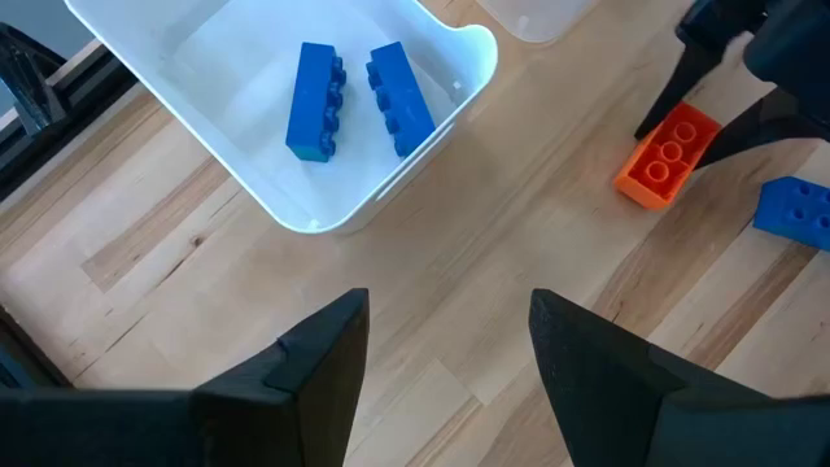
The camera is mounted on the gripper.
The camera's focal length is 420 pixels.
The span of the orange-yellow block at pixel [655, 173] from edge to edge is 1.3 inches.
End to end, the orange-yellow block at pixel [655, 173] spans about 2.5 inches.
